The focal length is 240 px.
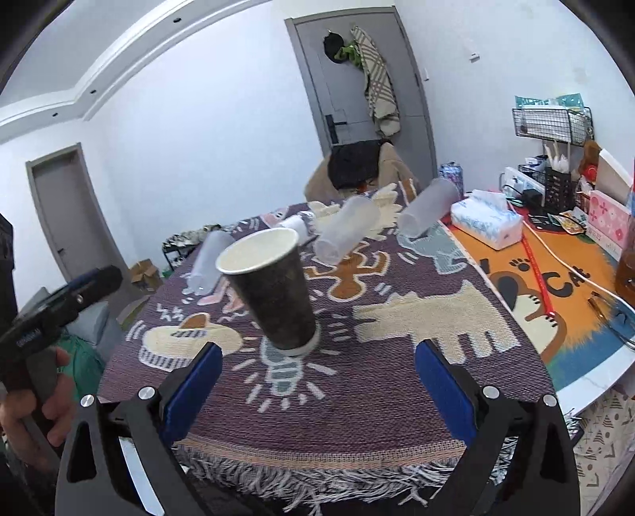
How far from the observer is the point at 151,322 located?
0.41 metres

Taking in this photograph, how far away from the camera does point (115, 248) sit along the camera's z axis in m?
2.08

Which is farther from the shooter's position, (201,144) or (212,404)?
(201,144)

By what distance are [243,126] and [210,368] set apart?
2013 mm

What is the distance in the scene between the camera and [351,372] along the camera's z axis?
24.4 cm

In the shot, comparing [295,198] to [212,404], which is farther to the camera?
[295,198]

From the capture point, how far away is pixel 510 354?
0.608ft

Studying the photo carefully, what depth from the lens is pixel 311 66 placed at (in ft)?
4.40

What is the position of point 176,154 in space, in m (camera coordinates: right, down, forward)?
(-1.251, -1.047, 1.730)

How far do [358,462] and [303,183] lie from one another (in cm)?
192.3

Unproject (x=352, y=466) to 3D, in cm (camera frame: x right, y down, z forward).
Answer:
(2.9, 16.2, 15.4)

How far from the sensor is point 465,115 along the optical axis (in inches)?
38.43

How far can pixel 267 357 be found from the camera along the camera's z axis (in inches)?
11.45

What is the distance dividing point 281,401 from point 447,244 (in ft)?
1.22

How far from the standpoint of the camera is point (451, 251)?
1.230 feet

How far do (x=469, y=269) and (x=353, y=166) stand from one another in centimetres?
89.8

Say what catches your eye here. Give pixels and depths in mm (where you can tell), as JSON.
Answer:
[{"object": "orange mat", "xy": [556, 286]}, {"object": "cup", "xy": [274, 294], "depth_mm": 225}]

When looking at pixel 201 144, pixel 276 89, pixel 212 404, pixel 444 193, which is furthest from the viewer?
pixel 201 144
